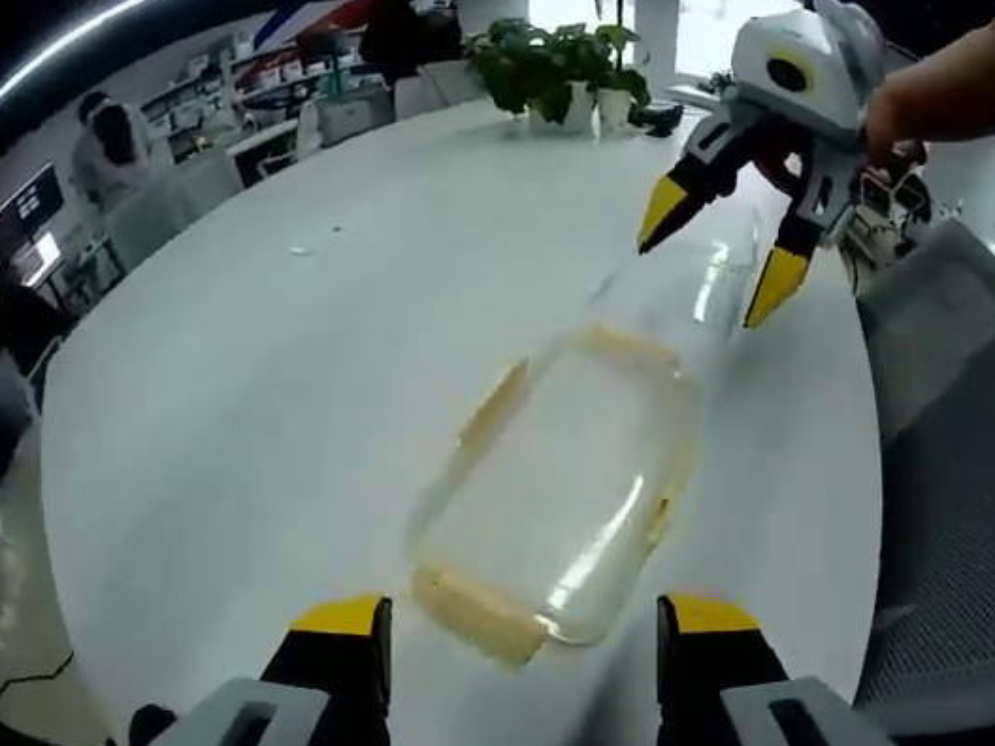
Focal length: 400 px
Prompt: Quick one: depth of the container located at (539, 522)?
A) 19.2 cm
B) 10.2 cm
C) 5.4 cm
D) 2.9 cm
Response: A)

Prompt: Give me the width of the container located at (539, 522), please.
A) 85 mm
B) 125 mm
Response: B)

